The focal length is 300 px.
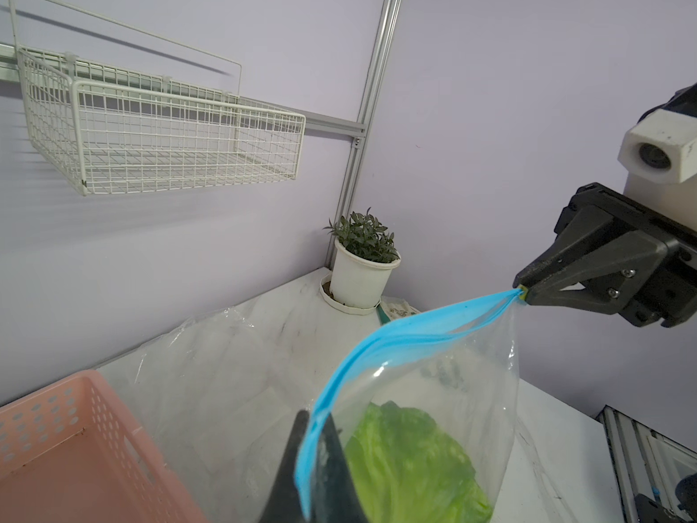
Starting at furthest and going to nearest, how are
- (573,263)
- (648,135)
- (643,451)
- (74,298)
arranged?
(643,451) → (74,298) → (573,263) → (648,135)

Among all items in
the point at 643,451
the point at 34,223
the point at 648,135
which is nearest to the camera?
the point at 648,135

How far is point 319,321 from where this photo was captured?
2.260 ft

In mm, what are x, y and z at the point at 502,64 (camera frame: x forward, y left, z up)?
(663, -319, 389)

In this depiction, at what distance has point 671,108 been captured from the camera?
0.697 ft

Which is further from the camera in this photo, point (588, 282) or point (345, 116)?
point (345, 116)

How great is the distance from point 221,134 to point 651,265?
51.3 cm

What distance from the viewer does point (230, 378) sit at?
48.5 cm

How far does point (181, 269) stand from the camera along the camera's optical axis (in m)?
0.519

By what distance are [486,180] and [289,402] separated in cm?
61.7

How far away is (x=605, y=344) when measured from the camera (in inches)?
27.12

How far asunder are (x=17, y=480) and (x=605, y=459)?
2.839ft

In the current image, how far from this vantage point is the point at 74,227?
13.98 inches

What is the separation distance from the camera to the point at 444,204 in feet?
2.563

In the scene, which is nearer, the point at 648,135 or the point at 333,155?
the point at 648,135

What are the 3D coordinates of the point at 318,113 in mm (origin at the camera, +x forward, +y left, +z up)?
(663, 71, 312)

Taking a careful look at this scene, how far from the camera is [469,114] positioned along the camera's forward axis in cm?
71.1

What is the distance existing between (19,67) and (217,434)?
44.2cm

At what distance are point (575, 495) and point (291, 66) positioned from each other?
0.814 meters

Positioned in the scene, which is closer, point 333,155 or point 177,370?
point 177,370

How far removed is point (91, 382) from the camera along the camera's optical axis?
0.325m

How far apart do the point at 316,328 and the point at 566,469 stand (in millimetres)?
483

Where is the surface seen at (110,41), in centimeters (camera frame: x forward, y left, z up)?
(30.9, 27.0, 23.4)
